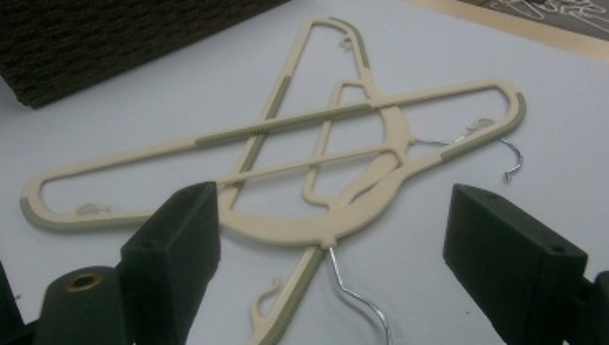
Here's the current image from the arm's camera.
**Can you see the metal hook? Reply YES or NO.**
YES

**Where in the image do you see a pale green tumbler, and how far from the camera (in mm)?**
No pale green tumbler in view

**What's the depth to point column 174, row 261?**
70 millimetres

